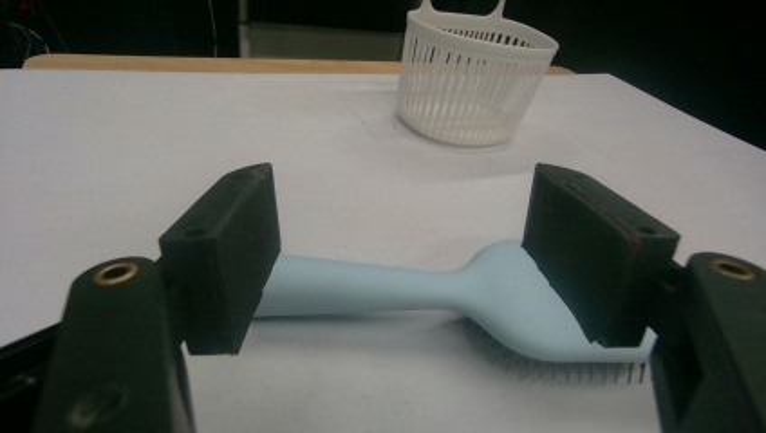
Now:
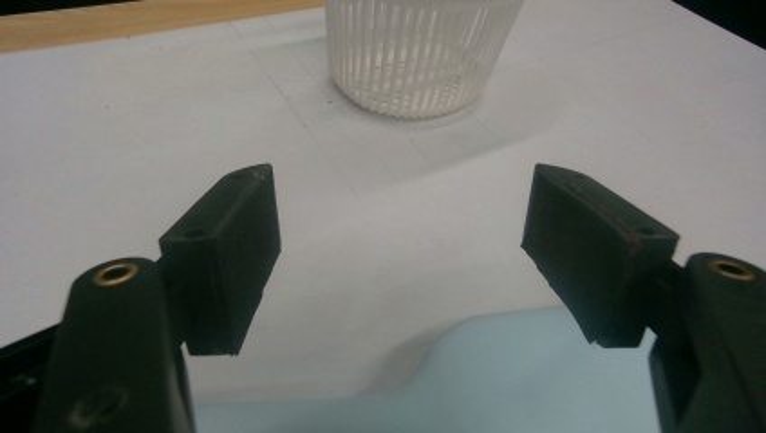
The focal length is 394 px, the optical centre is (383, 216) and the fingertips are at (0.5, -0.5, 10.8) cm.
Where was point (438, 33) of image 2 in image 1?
[478, 96]
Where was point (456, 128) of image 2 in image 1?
[492, 156]
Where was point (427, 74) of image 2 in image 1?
[470, 121]
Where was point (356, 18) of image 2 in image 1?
[423, 78]
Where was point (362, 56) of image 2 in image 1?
[424, 103]
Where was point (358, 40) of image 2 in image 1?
[423, 90]
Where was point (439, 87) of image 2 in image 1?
[479, 129]
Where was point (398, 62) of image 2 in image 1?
[449, 111]
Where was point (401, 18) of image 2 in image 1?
[456, 80]
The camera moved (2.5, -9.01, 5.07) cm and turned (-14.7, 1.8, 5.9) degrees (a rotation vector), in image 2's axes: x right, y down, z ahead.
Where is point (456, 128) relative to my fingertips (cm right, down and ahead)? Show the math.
Same point in image 1: (492, 156)
Lens distortion: small
With the camera's turn undone = (492, 156) rotated by (14.7, -1.8, -5.9) degrees = (474, 36)
Shift in y = 36 - 128 = -92 px
Pixels from centre = 36 - 216 = -180 px
Depth = (focal length * move down - pixels from centre * move ahead) / shift = (394 * (-9.01) - (-180) * 5.07) / (-92) = (-3549.94 - (-912.6)) / (-92) = -2637.34 / (-92) = 28.7 cm
Right of the camera = (x - centre x) * depth / focal length = (456 - 383) * 28.7 / 394 = 5.3 cm
Down from the camera = (y - centre y) * depth / focal length = (128 - 216) * 28.7 / 394 = -6.4 cm
Offset = (right, down, depth) - fingertips = (5.3, -6.4, 28.7) - (0.5, -0.5, 10.8) = (4.8, -5.9, 17.9) cm
Would closing now pinch that exact spot? no
